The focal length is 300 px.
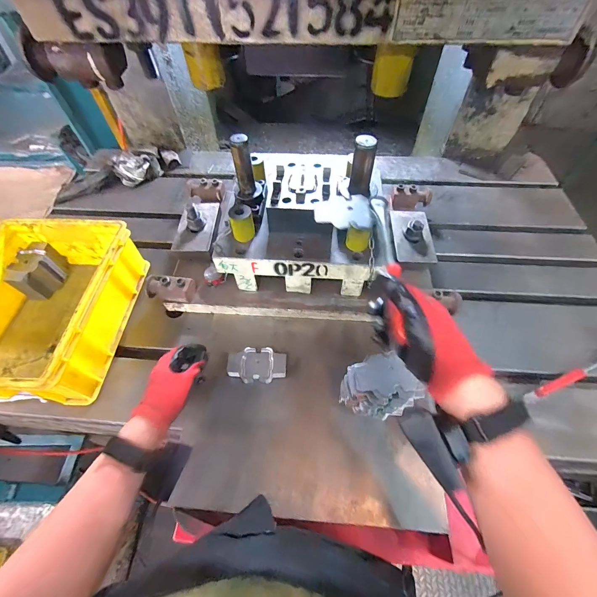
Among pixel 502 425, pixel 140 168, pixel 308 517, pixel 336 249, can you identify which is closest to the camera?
pixel 502 425

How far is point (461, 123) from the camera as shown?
3.162 ft

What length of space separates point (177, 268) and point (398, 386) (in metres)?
0.520

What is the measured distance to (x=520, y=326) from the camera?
2.055 ft

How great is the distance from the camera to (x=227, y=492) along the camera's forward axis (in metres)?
0.461

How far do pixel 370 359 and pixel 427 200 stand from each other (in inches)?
20.27

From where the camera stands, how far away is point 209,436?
0.502m

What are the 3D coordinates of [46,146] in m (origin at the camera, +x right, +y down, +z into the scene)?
(-1.793, -1.086, 2.127)

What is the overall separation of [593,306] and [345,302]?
1.652 feet

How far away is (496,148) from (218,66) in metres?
1.021

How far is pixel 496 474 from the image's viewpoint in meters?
0.262

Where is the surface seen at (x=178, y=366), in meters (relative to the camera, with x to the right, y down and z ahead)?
(-0.194, 0.109, 0.481)

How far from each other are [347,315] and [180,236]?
0.405m

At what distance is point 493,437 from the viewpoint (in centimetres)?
26.4

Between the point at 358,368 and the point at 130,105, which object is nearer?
the point at 358,368

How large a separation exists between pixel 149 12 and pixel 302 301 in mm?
455

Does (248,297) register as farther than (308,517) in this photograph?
Yes

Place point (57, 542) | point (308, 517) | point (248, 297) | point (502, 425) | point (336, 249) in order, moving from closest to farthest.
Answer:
1. point (502, 425)
2. point (57, 542)
3. point (308, 517)
4. point (336, 249)
5. point (248, 297)

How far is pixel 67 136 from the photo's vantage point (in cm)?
160.9

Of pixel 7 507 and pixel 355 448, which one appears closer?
pixel 355 448

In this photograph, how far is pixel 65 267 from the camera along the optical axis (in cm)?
70.5

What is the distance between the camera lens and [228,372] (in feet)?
1.781

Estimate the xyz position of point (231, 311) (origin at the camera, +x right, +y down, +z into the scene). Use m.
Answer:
(-0.139, 0.028, 0.624)
